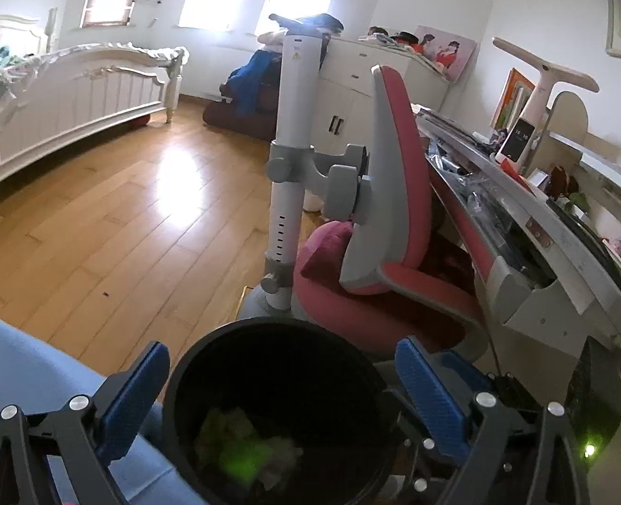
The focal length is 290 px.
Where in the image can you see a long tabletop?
(568, 236)

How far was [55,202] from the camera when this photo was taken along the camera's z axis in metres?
0.963

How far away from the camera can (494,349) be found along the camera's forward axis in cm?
75.3

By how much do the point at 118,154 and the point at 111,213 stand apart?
0.704 meters

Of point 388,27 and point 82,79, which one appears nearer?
point 82,79

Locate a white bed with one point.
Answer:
(56, 92)

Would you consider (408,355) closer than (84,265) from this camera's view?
Yes

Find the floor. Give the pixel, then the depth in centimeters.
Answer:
(103, 213), 104.5 centimeters

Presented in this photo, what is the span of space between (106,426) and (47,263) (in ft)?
3.699

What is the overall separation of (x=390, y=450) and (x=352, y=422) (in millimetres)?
114

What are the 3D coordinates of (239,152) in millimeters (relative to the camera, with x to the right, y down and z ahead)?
(-531, -770, 2050)

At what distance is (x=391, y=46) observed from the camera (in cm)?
159.3

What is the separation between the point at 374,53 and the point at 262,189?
1.320 metres

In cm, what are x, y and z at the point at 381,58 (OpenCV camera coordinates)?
(53.6, -137.9, 167.4)

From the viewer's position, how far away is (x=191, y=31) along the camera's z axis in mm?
2423

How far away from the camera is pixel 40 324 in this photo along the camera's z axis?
56.6 centimetres

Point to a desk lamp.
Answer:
[545,82]

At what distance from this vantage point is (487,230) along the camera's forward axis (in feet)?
1.013

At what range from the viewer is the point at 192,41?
2.488m

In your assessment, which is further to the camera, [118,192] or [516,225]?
[118,192]

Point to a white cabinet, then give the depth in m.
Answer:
[359,92], 1.892 m

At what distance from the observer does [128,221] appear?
1069mm
